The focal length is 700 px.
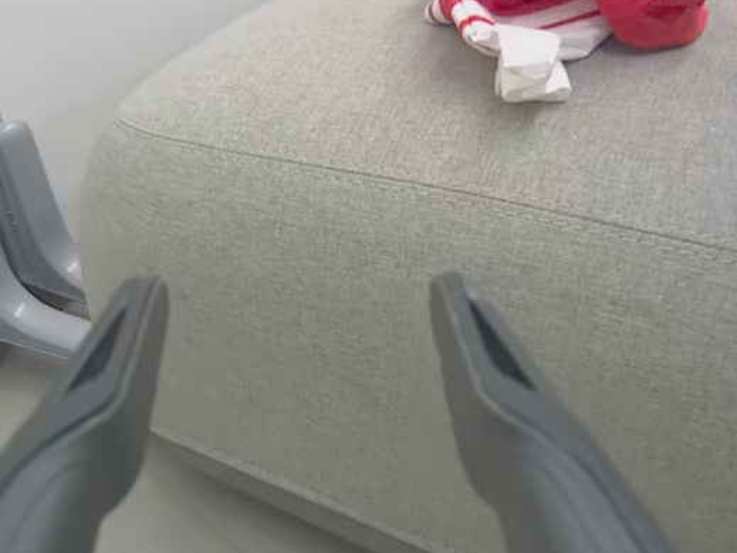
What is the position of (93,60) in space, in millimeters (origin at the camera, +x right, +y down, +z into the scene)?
(-295, -232, 716)

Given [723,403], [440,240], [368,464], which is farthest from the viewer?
[368,464]

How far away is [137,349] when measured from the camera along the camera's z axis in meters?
0.092

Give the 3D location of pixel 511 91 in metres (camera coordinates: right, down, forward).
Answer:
(0.065, -0.084, 0.316)

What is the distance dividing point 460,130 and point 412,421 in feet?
0.483

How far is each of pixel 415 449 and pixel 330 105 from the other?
0.185 m

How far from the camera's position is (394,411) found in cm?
36.1

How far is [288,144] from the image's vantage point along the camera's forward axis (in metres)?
0.356

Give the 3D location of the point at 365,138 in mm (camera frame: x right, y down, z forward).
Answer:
(-1, -69, 343)

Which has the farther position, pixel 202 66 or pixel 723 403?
pixel 202 66

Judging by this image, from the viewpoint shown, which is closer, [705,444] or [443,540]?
[705,444]

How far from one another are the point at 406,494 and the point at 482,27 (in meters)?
0.248

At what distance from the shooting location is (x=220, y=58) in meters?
0.427

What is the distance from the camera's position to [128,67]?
77.4 centimetres

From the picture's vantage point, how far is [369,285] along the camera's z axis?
33.4 centimetres

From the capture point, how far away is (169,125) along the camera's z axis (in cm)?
39.1

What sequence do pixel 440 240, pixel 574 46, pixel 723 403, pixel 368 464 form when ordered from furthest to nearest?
pixel 368 464 → pixel 574 46 → pixel 440 240 → pixel 723 403

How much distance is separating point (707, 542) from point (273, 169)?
0.855 ft

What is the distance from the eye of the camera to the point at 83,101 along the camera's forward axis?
2.360ft

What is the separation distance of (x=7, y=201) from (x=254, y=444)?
1.315ft

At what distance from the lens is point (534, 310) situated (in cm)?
30.3

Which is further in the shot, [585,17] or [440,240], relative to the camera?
[585,17]

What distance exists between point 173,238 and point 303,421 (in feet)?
0.419
